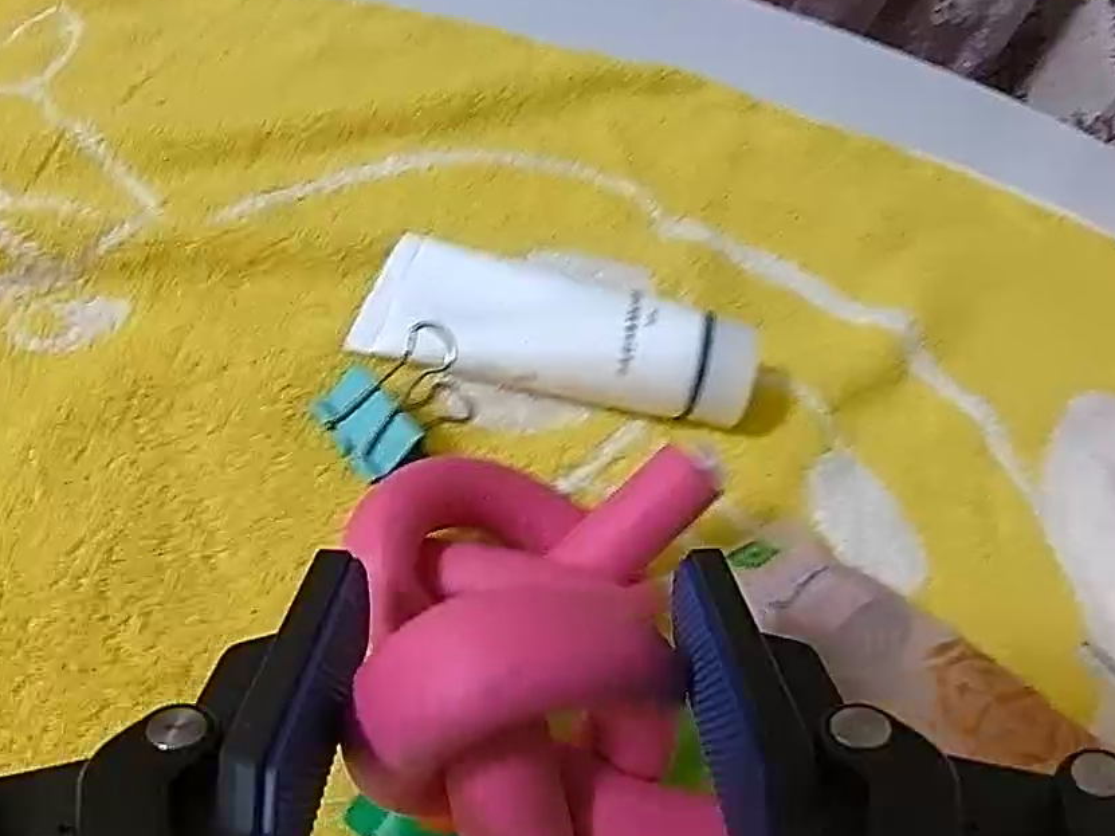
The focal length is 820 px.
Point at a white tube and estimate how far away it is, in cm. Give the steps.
Pixel: (561, 342)
Opposite edges: (372, 290), (754, 376)
Size in the image = sqrt((754 - 372)^2 + (376 - 290)^2) = 392 px
Real size: about 10.1 cm
Depth = focal length * real size / size in the image = 820 * 10.1 / 392 = 21.1 cm
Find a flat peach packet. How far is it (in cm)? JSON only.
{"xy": [925, 659], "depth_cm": 14.9}
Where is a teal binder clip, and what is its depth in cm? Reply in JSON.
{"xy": [372, 419], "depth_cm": 18.0}
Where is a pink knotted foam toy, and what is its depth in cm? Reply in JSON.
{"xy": [507, 685], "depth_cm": 9.3}
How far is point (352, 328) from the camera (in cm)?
20.5
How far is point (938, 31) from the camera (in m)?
0.632
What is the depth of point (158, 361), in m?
0.184
